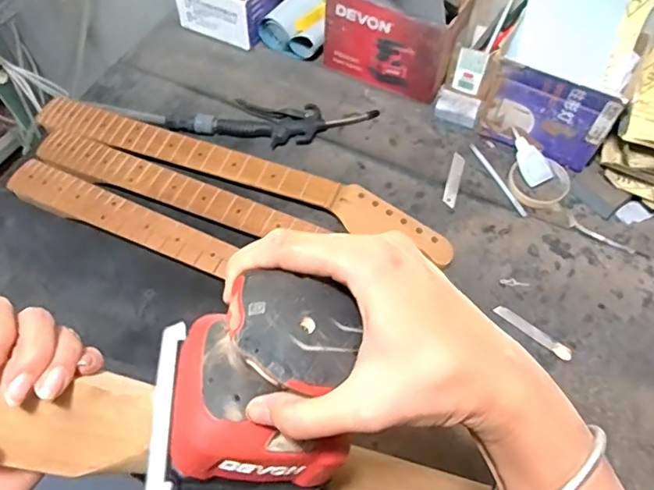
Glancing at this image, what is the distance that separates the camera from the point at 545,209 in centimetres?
73.7

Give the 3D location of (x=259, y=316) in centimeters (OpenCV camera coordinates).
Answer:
(-3.1, 3.2, 23.9)

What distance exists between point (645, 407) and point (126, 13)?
1.34 metres

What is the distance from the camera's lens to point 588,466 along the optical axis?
0.23m

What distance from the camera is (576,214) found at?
2.433ft

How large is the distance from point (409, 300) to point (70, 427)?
201 mm

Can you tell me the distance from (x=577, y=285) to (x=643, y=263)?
0.325ft

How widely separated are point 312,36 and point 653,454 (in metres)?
0.75

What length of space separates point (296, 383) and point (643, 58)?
751 mm

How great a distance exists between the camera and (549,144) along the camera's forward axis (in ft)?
2.48

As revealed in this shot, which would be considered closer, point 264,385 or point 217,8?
point 264,385

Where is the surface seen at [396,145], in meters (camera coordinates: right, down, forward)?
(0.107, -0.153, 0.808)

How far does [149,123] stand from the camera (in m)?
0.79

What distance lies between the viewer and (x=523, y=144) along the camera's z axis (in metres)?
0.75

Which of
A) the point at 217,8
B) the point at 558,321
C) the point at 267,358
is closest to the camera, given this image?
the point at 267,358

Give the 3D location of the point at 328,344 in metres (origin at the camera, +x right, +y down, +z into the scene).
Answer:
(0.001, 0.045, 0.241)

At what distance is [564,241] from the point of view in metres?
0.71

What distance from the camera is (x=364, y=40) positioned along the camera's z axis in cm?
80.8

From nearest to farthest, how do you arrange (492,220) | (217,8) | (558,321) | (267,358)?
(267,358) < (558,321) < (492,220) < (217,8)

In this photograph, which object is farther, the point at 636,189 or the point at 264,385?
the point at 636,189

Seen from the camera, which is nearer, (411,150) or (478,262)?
(478,262)

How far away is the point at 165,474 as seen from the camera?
0.27m

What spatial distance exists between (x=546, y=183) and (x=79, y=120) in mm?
695
